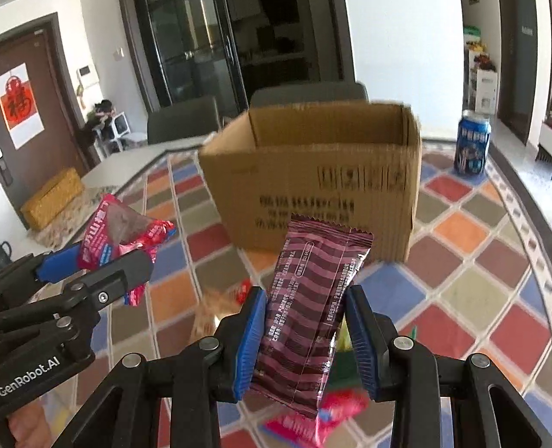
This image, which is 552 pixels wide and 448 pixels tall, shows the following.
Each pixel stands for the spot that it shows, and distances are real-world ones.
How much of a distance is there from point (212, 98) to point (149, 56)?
1.255 meters

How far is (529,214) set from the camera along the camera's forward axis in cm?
27.5

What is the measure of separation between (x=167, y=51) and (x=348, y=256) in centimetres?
208.7

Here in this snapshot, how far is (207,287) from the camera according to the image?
1.079ft

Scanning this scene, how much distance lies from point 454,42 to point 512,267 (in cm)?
129.2

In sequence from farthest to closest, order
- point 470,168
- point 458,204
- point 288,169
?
point 470,168 → point 458,204 → point 288,169

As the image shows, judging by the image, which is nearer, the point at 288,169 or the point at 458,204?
the point at 288,169

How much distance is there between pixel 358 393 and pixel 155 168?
0.750 m

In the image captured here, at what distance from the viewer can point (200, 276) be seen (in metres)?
0.346

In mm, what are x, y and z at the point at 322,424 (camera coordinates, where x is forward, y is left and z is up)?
(157, -30, -151)

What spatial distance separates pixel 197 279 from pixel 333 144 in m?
0.265

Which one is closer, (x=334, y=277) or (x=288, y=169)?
(x=334, y=277)

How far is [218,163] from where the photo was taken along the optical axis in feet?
0.901

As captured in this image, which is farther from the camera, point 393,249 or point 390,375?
point 393,249

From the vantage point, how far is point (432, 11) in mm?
815

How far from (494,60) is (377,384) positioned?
3844mm

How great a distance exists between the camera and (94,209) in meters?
0.623

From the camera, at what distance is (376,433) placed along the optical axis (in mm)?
157

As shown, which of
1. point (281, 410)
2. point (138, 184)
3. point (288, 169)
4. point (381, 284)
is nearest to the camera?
point (281, 410)

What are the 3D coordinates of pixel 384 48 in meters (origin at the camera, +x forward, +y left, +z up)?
(1.043, -0.518, 0.881)

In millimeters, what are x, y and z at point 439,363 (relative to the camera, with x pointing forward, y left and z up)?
(62, -48, -43)

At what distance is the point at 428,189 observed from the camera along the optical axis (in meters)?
0.382

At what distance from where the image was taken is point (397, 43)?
0.999 m
